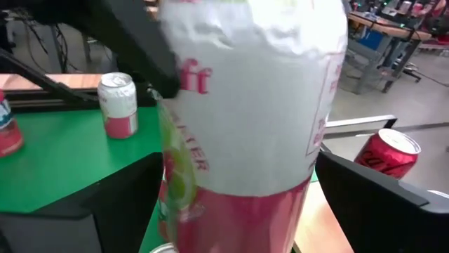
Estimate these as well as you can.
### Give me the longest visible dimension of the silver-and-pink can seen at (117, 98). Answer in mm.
Roughly 129 mm

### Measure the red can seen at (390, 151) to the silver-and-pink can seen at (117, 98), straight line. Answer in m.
Roughly 0.438 m

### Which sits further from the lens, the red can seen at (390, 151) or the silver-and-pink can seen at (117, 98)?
The silver-and-pink can

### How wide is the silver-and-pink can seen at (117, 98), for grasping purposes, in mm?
Roughly 64 mm

